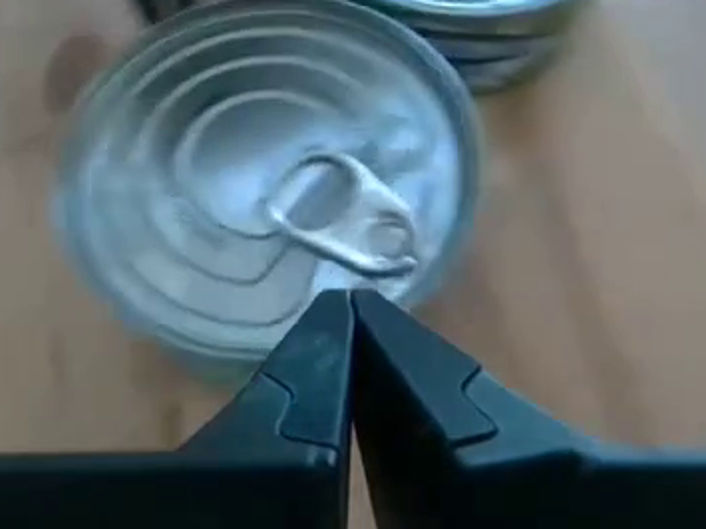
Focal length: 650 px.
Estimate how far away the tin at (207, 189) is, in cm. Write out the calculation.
True size ≈ 8.5 cm
Endpoints: (64, 241), (469, 97)
Size in the image = √((469 − 64)² + (241 − 97)²) = 430 px
Distance from the camera = focal length × true size ÷ size in the image = 650 × 8.5 ÷ 430 = 12.8 cm
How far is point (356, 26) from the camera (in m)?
0.14
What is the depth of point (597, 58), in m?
0.18
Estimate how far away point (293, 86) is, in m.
0.14
